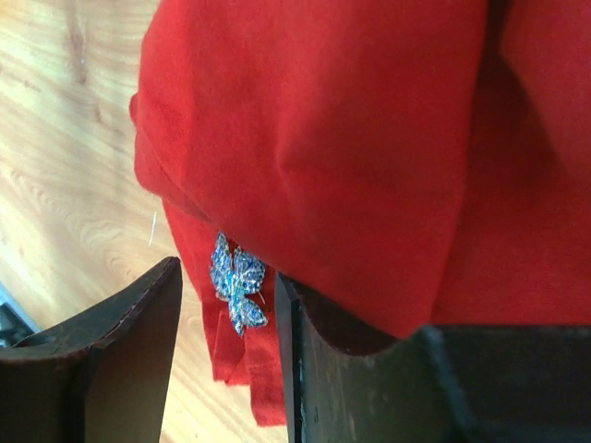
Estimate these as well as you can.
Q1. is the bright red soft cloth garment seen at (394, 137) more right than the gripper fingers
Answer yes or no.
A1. yes

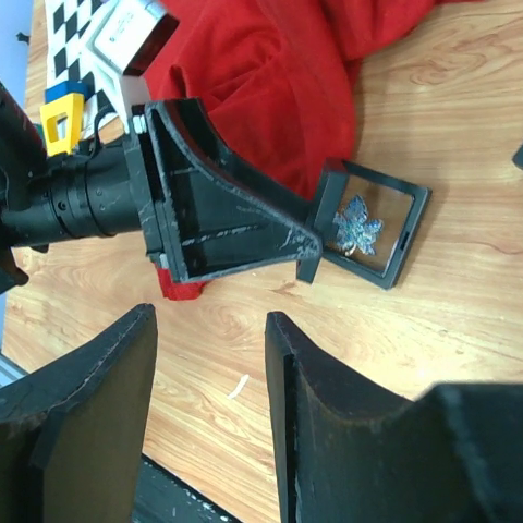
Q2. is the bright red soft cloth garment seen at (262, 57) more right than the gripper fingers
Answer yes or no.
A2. yes

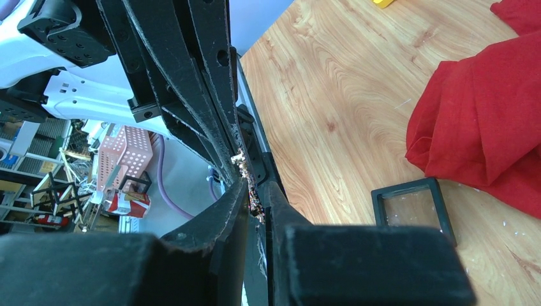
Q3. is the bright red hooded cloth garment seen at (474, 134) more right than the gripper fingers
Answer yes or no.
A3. yes

